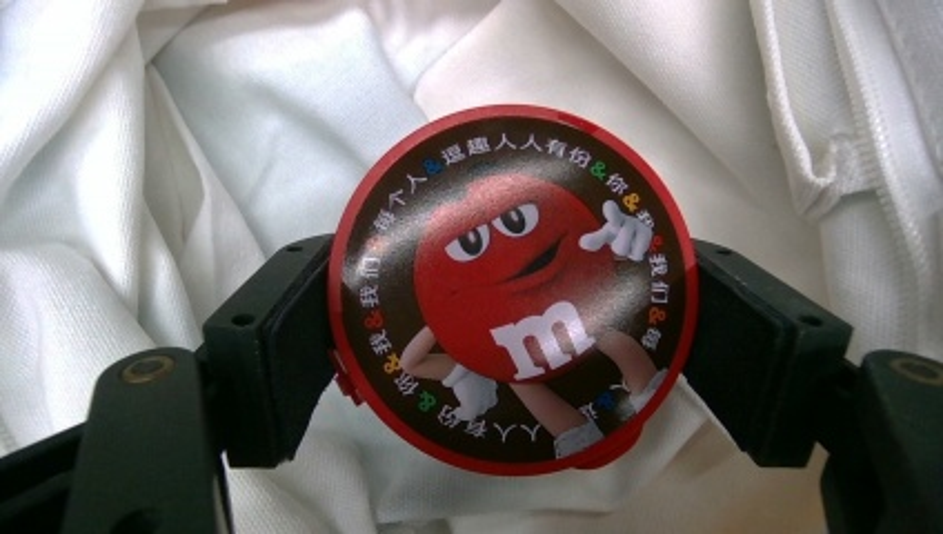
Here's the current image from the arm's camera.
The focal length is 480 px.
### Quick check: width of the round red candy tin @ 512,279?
The real-world width of the round red candy tin @ 512,279 is close to 61 mm.

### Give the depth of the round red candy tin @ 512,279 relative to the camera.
In camera coordinates, the round red candy tin @ 512,279 has a depth of 80 mm.

